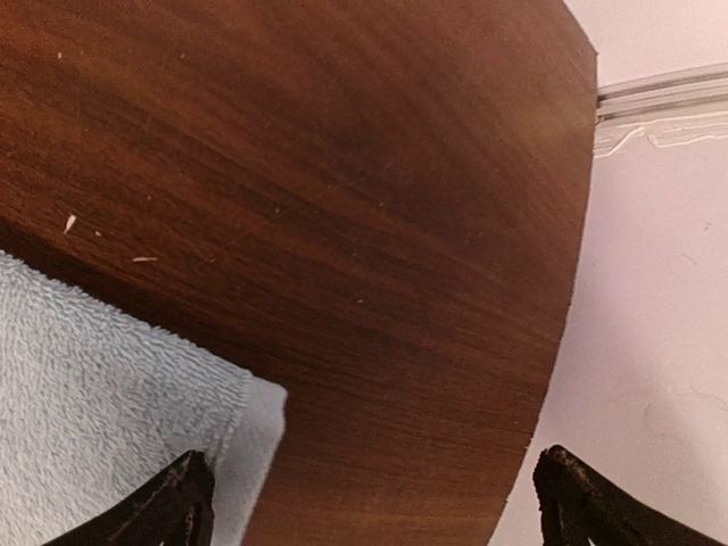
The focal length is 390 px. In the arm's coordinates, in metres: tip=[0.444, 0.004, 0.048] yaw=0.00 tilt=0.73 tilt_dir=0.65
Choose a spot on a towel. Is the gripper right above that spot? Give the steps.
Towel: pixel (107, 397)
Spot straight below the gripper: (311, 432)
Error right in the picture: about -0.063 m
Error up in the picture: about 0.023 m
Picture right, in the arm's axes = (cos(yaw), sin(yaw)) = (cos(0.00), sin(0.00)) = (1.000, 0.000)
Picture up, in the arm's axes = (-sin(yaw), cos(yaw)) = (0.000, 1.000)
Move = error right * picture right + error up * picture up = -0.063 * (1.000, 0.000) + 0.023 * (0.000, 1.000) = (-0.063, 0.023) m
New position = tip + move = (0.444, 0.004) + (-0.063, 0.023) = (0.381, 0.027) m
Length of the move = sqrt((-0.063)^2 + 0.023^2) = 0.067 m
Lined up (within 0.02 m)? 0.067 >= 0.02, so no
